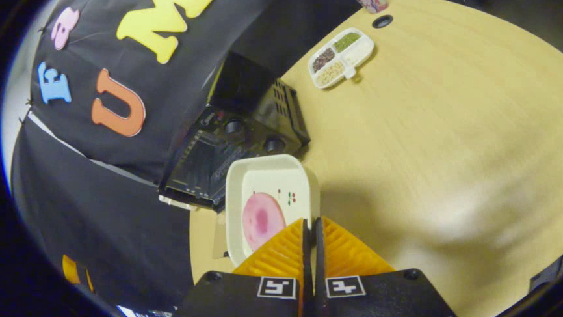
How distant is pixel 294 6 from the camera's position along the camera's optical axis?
0.449m

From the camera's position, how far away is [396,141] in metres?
0.238

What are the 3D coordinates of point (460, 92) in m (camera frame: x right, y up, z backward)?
(0.220, 0.087, -0.172)

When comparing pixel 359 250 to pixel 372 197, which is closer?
pixel 359 250

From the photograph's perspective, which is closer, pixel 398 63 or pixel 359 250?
pixel 359 250

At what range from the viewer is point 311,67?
0.436 meters

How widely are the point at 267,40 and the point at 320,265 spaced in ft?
2.162

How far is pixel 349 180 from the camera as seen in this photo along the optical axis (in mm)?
280

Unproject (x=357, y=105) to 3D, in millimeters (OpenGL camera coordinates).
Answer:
(122, 96, -308)

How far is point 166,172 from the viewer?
408mm

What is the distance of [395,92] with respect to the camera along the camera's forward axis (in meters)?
0.255

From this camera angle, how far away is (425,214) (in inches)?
7.09

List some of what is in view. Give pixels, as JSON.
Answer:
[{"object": "white tray", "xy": [255, 176]}]

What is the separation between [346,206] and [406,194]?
88 millimetres

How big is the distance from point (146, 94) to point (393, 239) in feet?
2.771

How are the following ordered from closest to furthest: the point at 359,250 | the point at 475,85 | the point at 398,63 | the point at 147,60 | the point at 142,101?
the point at 359,250, the point at 475,85, the point at 398,63, the point at 147,60, the point at 142,101

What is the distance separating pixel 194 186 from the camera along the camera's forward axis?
0.494 meters

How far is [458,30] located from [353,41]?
221mm
